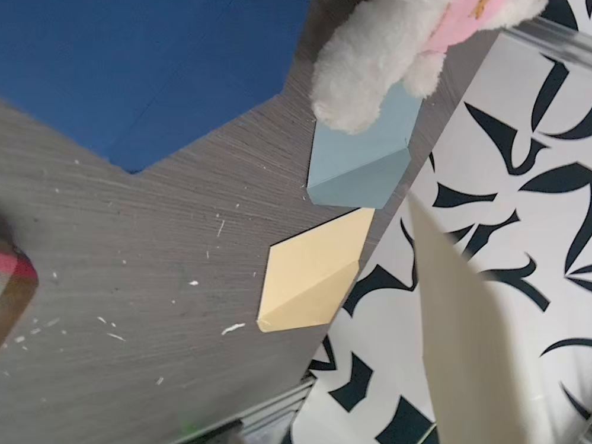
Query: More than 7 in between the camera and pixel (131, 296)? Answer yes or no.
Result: yes
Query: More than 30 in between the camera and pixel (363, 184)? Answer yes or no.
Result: no
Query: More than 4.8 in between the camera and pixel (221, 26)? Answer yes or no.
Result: yes
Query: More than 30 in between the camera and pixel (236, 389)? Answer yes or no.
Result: no
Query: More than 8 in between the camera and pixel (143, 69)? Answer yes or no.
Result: yes
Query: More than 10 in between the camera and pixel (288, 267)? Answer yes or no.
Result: yes
